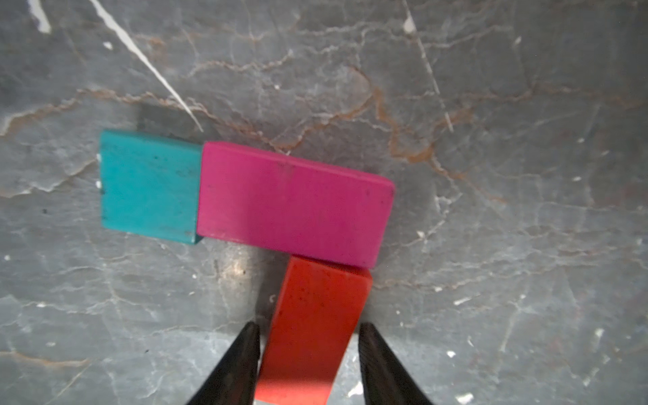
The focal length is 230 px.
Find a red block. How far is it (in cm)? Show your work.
Location: (316, 326)
Edge pixels: (271, 324), (347, 346)
Apparent size = sqrt((347 - 271)^2 + (346 - 324)^2) = 79 px
Real size ≈ 2.9 cm
Distance = focal length * real size / apparent size = 230 * 2.9 / 79 = 8.4 cm
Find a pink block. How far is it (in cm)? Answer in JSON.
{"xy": [294, 200], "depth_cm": 7.2}
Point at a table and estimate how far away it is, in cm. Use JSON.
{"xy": [491, 245], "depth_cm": 9.2}
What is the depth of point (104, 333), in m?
0.100
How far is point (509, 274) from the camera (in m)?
0.095
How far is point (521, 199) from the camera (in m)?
0.088
